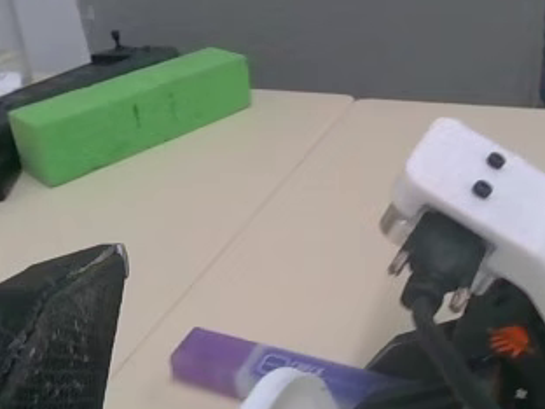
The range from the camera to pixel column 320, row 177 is 50.8 centimetres.
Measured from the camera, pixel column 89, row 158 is 56.7 centimetres away.
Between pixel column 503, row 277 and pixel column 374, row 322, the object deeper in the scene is pixel column 374, row 322.
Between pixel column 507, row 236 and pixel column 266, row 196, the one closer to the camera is pixel column 507, row 236.
